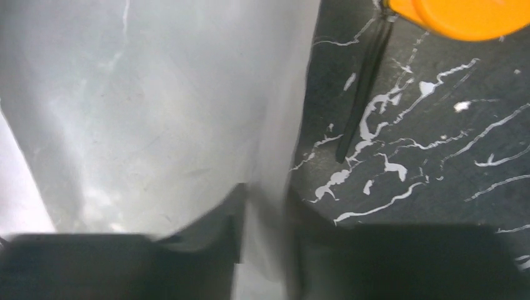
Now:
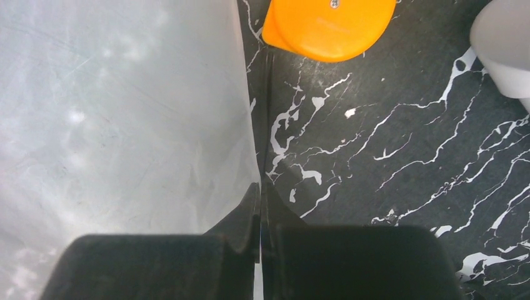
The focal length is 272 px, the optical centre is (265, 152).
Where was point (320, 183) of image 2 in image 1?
[403, 179]
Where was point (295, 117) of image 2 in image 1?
[394, 102]
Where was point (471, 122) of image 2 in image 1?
out of view
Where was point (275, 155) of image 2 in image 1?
[361, 140]
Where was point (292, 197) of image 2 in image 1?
[367, 188]
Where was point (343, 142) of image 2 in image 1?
[443, 138]
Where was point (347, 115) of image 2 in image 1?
[457, 108]
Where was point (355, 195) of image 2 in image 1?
[440, 201]
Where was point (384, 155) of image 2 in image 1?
[489, 162]
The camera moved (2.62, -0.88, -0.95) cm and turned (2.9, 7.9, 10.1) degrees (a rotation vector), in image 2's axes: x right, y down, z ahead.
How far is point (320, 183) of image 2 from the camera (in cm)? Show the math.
Match in image 1: (403, 179)
Lens distortion: small
Corrected for the turn = (403, 179) rotated by (-2.9, -7.9, -10.1) degrees = (363, 171)
Disparity in x = 363 - 320 = 43 px
Pixels from centre = 363 - 265 = 98 px
Depth = (focal length · move right - pixels from centre · move ahead) / disparity = (272 · 2.62 - 98 · (-0.95)) / 43 = (712.64 - (-93.1)) / 43 = 805.74 / 43 = 18.7 cm
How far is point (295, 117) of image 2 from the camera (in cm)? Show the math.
Match in image 1: (394, 102)
Lens distortion: small
Corrected for the turn = (394, 102) rotated by (-2.9, -7.9, -10.1) degrees = (341, 101)
Disparity in x = 341 - 295 = 46 px
Pixels from centre = 341 - 265 = 76 px
Depth = (focal length · move right - pixels from centre · move ahead) / disparity = (272 · 2.62 - 76 · (-0.95)) / 46 = (712.64 - (-72.2)) / 46 = 784.84 / 46 = 17.1 cm
